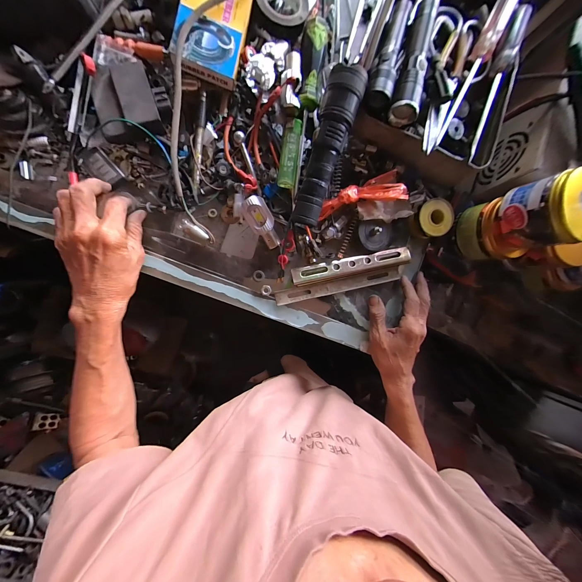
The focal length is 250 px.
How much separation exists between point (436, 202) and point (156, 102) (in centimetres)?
38.4

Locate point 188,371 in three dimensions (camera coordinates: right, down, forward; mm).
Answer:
(-454, 357, 1089)

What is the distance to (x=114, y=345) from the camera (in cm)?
29.4

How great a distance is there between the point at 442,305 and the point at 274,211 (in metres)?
0.399

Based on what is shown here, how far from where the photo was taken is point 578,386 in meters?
0.573

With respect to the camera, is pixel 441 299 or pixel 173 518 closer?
pixel 173 518

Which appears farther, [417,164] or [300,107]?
[417,164]

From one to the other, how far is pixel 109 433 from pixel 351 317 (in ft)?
1.143

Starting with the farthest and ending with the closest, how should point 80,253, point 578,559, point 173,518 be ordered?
point 578,559, point 80,253, point 173,518

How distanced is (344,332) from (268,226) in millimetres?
189

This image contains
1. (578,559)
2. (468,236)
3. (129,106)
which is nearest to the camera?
(129,106)

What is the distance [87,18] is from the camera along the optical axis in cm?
26.0

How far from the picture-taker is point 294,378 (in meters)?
0.406

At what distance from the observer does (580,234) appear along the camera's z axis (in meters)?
0.273

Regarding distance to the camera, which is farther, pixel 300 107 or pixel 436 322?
pixel 436 322

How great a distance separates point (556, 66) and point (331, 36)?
29.9cm

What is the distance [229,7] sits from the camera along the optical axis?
0.290 meters

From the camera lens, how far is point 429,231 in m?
0.353

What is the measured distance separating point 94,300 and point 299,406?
0.277 metres

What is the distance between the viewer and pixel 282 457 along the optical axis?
9.37 inches

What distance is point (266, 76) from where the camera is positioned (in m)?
0.295

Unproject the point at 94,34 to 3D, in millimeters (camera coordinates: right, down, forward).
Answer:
(-218, -284, 272)

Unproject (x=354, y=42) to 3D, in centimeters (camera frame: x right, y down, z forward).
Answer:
(8.6, -33.9, 33.4)
